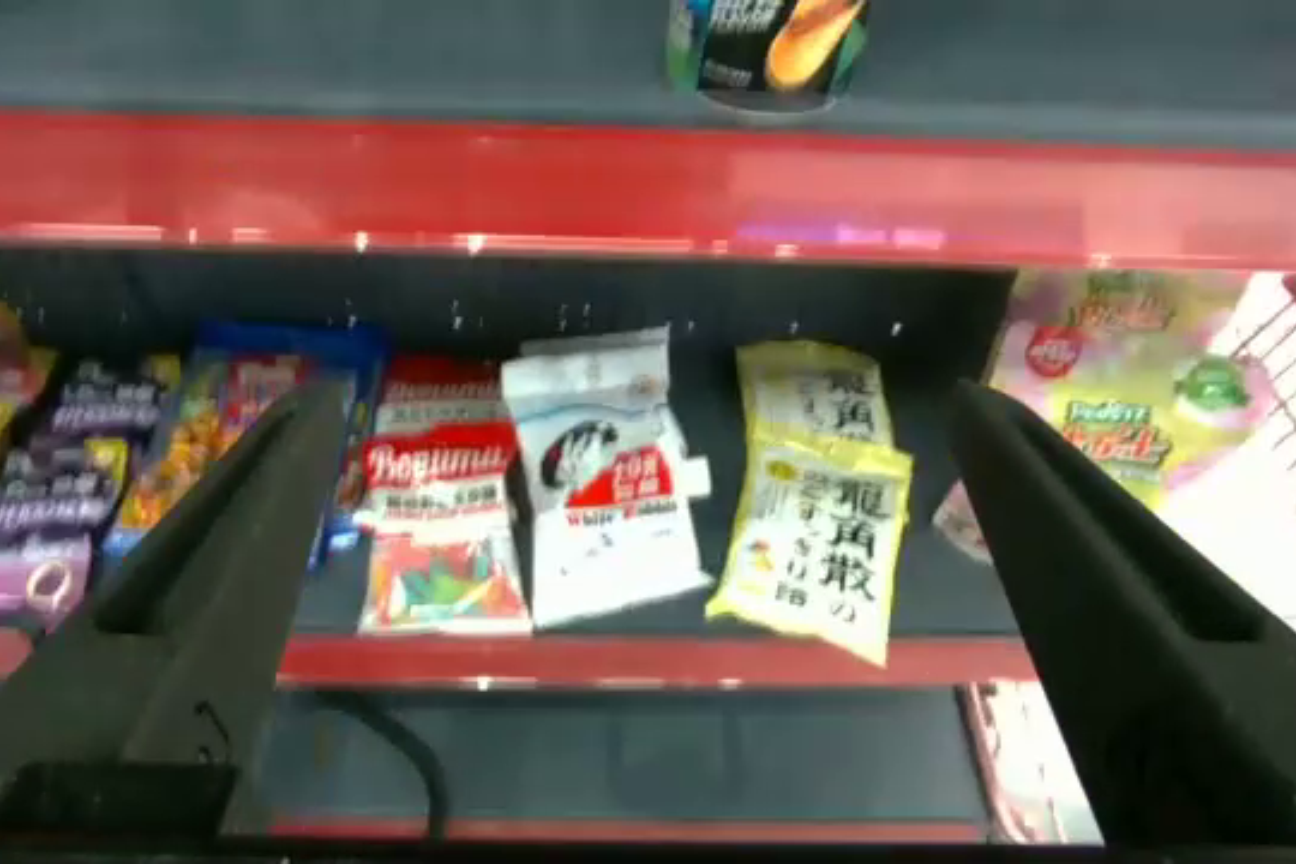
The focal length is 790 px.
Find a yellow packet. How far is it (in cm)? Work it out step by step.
Position in the image: (819, 493)
Opposite edges: (736, 517), (896, 559)
Apparent size = sqrt((896 - 736)**2 + (559 - 517)**2) = 165 px
Actual size ~ 12.6 cm
Distance from the camera = focal length * actual size / apparent size = 790 * 12.6 / 165 = 60.3 cm
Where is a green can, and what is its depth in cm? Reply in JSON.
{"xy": [769, 44], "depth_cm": 24.1}
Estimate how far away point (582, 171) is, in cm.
26.1
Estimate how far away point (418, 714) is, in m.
0.938
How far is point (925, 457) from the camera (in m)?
0.699
